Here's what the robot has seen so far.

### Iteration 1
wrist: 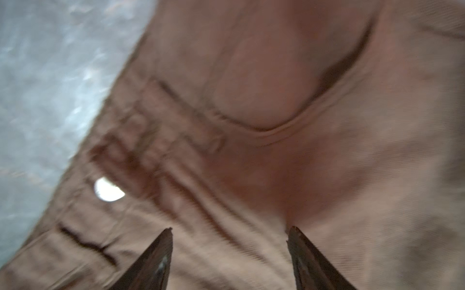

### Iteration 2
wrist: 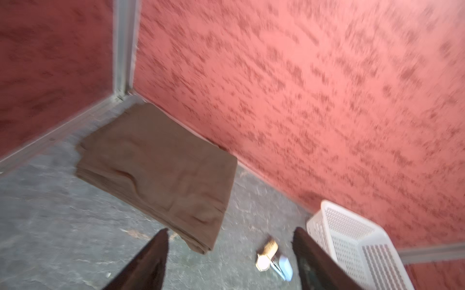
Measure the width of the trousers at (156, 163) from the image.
0.221 meters
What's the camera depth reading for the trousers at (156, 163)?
0.383 meters
